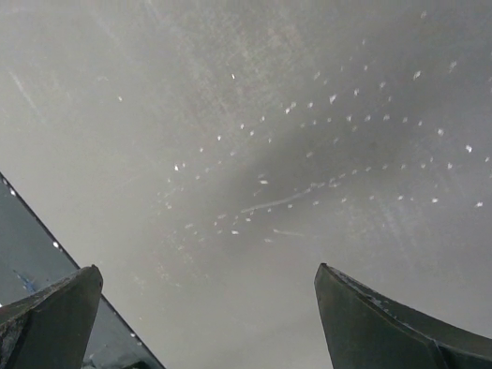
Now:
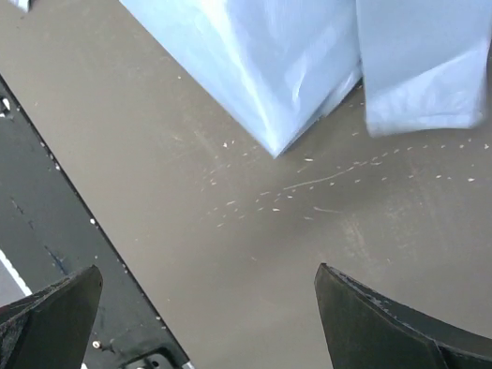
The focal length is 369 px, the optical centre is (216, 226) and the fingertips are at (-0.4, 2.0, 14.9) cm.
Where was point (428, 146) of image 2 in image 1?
[388, 166]
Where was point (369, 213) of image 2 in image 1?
[331, 235]
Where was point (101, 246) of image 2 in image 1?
[68, 268]
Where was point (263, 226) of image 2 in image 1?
[225, 248]
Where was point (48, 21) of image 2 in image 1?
out of view
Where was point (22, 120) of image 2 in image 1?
out of view
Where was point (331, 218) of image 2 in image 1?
[292, 241]
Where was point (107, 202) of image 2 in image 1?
[67, 226]
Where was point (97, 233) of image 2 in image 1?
[62, 256]
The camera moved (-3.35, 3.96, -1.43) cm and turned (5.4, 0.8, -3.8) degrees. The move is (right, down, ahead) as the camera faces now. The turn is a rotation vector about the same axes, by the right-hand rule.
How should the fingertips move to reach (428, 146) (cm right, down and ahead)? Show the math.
Same point in image 1: (388, 166)
Lens distortion: small
Without the rotation = (388, 166) rotated by (-5.4, -0.8, 3.8) degrees = (383, 213)
Disparity in y = 213 − 146 = 67 px
Pixels from centre = 213 − 226 = -13 px
Depth = (focal length × move down − pixels from centre × move ahead) ÷ disparity = (369 × 3.96 − (-13) × (-1.43)) ÷ 67 = (1461.24 − 18.59) ÷ 67 = 1442.65 ÷ 67 = 21.5 cm
Right of the camera ≈ 12.5 cm
Down from the camera ≈ -4.7 cm
From the fingertips = (right, down, depth) − fingertips = (12.5, -4.7, 21.5) − (-0.4, 2.0, 14.9) = (12.9, -6.7, 6.6) cm
Between the fingers? no
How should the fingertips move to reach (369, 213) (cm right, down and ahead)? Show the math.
Same point in image 1: (331, 235)
Lens distortion: small
Without the rotation = (331, 235) rotated by (-5.4, -0.8, 3.8) degrees = (324, 277)
Disparity in y = 277 − 213 = 64 px
Pixels from centre = 277 − 226 = 51 px
Depth = (focal length × move down − pixels from centre × move ahead) ÷ disparity = (369 × 3.96 − 51 × (-1.43)) ÷ 64 = (1461.24 − (-72.93)) ÷ 64 = 1534.17 ÷ 64 = 24.0 cm
Right of the camera = (x − centre x) × depth ÷ focal length = (369 − 216) × 24.0 ÷ 369 = 10.0 cm
Down from the camera = (y − centre y) × depth ÷ focal length = (213 − 226) × 24.0 ÷ 369 = -0.8 cm
From the fingertips = (right, down, depth) − fingertips = (10.0, -0.8, 24.0) − (-0.4, 2.0, 14.9) = (10.4, -2.8, 9.1) cm
Between the fingers? no
